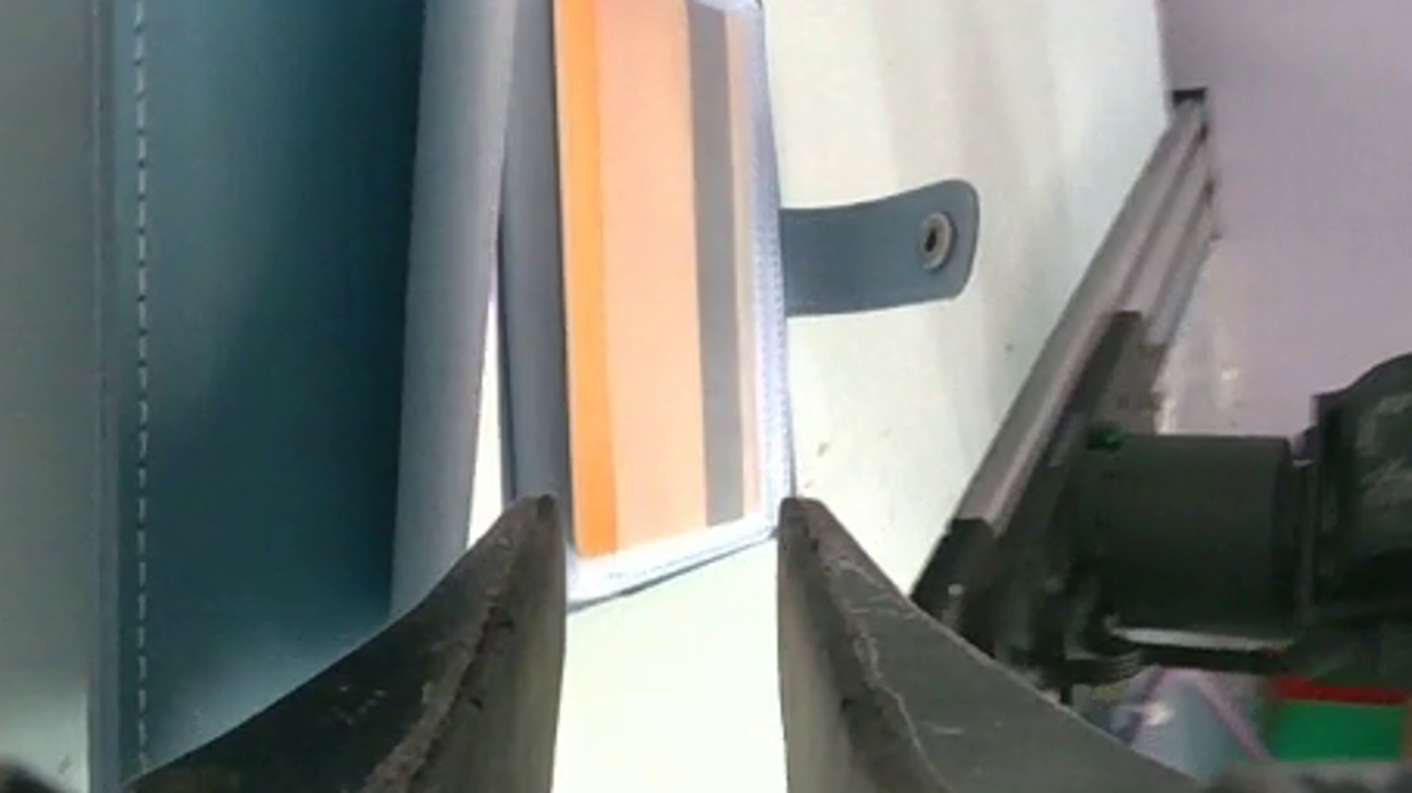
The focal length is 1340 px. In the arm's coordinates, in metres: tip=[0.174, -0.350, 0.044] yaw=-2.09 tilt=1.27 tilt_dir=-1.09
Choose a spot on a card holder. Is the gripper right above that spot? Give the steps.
Card holder: at (284, 365)
Spot straight below the gripper: (428, 519)
Error right in the image ≈ -0.023 m
Error up in the image ≈ 0.018 m
Image right, in the arm's axes = (cos(yaw), sin(yaw)) = (cos(-2.09), sin(-2.09)) = (-0.496, -0.868)
Image up, in the arm's axes = (-sin(yaw), cos(yaw)) = (0.868, -0.496)
Move = error right × image right + error up × image up = -0.023 × (-0.496, -0.868) + 0.018 × (0.868, -0.496) = (0.027, 0.011) m
Target = tip + move = (0.174, -0.350) + (0.027, 0.011) = (0.201, -0.339) m
Length of the move = √(0.027² + 0.011²) = 0.029 m
Lined up (within 0.02 m)? 0.029 ≥ 0.02, so no
